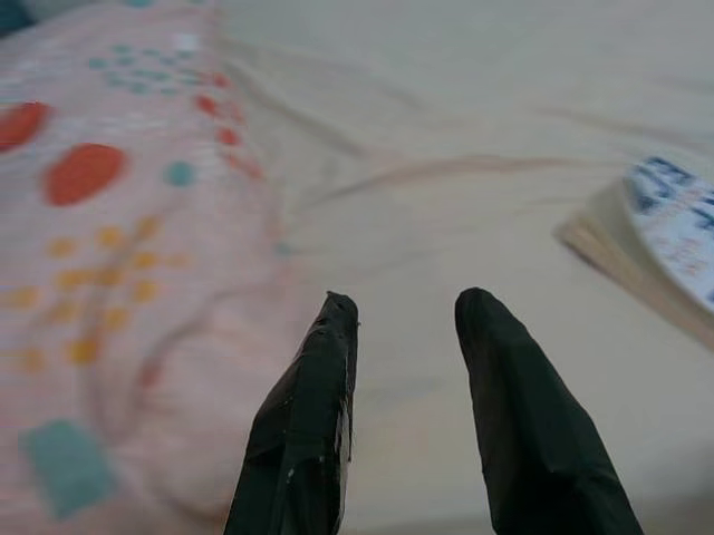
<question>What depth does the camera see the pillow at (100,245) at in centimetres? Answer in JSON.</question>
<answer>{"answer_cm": 27.9}</answer>
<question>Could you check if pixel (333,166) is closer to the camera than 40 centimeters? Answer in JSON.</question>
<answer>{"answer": false}</answer>
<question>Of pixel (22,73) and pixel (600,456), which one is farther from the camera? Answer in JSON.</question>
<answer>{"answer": "pixel (22,73)"}</answer>
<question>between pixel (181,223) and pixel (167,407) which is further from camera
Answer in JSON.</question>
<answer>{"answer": "pixel (181,223)"}</answer>
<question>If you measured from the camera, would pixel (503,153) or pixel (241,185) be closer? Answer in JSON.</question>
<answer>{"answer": "pixel (241,185)"}</answer>
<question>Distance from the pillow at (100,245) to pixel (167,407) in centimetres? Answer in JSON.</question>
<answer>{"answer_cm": 11.3}</answer>
